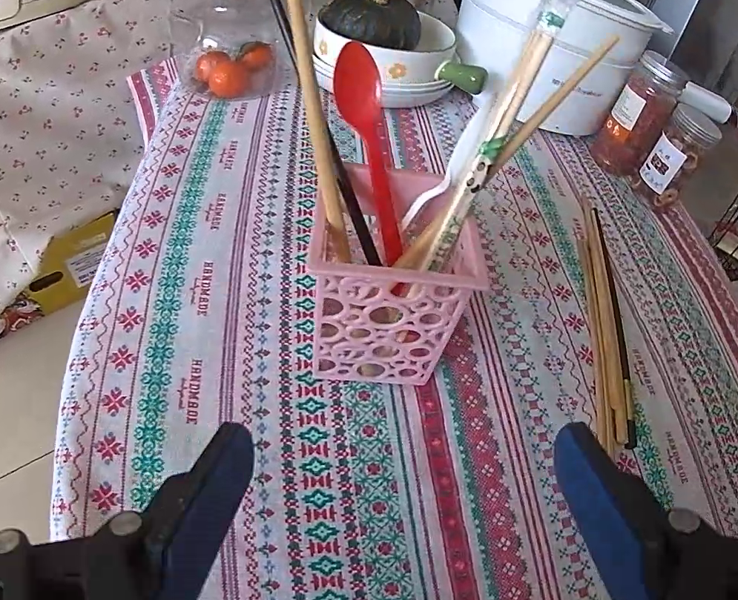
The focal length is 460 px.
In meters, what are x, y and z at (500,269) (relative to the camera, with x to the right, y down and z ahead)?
(0.099, -0.024, 0.337)

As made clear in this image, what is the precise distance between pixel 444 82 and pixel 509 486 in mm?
380

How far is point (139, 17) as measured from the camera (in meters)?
0.429

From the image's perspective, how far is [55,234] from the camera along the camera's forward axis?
474 mm

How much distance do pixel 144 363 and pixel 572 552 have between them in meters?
0.271

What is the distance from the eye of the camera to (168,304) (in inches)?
10.74

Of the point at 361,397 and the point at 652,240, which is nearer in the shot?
the point at 361,397

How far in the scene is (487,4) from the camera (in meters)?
0.392

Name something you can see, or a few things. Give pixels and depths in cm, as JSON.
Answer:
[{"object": "patterned tablecloth", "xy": [348, 585], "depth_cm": 19.1}, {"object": "pink basket", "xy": [397, 314], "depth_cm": 21.7}, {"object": "red spoon", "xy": [367, 110], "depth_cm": 21.5}]

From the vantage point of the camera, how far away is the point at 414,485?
0.228 m

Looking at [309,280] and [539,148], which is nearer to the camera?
[309,280]

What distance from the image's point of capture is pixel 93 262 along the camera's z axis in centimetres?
57.7

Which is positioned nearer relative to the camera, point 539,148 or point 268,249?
point 268,249

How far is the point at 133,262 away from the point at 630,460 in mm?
359

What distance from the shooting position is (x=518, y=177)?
0.412 metres

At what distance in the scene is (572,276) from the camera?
0.347 metres

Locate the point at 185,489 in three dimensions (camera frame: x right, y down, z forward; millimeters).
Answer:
(-37, 38, 81)

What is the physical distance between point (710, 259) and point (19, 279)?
2.701ft
